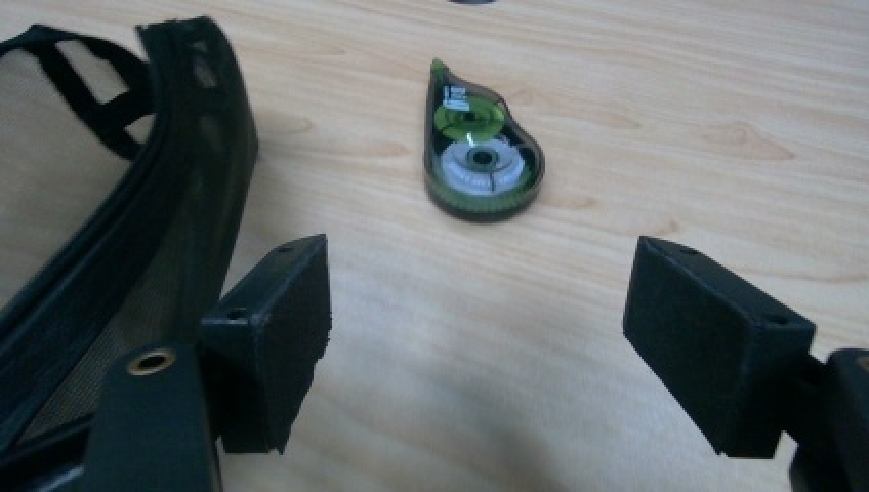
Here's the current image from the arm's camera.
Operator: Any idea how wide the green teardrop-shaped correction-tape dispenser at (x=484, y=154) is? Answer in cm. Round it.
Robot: 5
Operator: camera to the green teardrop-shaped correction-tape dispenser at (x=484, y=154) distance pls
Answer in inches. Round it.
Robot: 7
